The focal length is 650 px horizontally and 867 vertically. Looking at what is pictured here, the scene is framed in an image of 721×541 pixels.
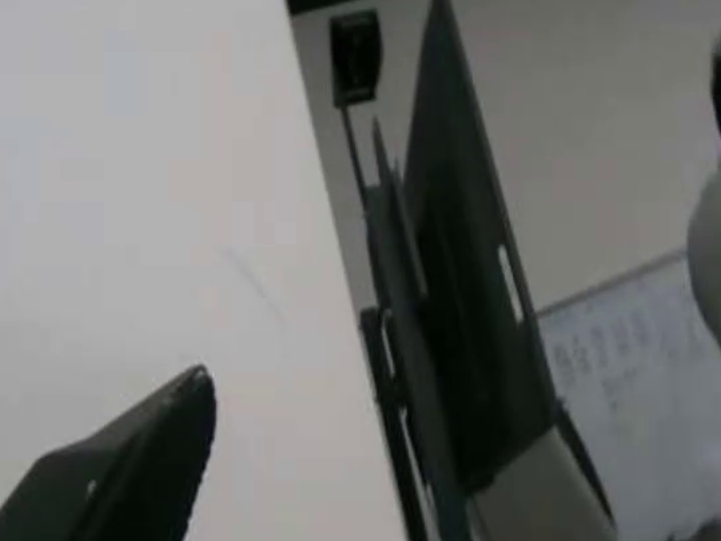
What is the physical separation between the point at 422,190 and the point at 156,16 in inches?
18.01

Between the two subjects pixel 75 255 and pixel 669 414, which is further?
pixel 669 414

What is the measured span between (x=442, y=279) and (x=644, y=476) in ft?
6.55

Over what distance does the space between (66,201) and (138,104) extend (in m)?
0.15

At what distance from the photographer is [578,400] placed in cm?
268.6

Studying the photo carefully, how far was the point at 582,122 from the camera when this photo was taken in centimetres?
324.6

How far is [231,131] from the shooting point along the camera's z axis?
991mm

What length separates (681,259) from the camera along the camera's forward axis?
112.24 inches

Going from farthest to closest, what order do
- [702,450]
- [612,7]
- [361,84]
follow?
1. [612,7]
2. [702,450]
3. [361,84]

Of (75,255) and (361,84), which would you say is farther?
(361,84)

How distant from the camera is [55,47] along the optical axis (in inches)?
39.99

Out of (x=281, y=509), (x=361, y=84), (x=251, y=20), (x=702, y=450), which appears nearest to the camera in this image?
(x=281, y=509)

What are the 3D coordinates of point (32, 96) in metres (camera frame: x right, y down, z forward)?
(-0.472, -0.188, 0.995)

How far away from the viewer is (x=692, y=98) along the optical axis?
324.0 cm

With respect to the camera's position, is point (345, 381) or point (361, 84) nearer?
point (345, 381)

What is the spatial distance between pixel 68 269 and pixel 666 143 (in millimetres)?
3024

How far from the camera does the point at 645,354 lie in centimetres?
272.5

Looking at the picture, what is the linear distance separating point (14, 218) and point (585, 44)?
304.6 cm

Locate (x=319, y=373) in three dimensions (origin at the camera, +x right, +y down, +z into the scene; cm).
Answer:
(-5.3, 10.7, 90.1)

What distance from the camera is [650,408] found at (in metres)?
2.67

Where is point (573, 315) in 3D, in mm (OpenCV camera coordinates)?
(944, 150, 2781)

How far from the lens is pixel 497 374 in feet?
3.00

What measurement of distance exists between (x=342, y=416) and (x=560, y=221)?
247.1 cm
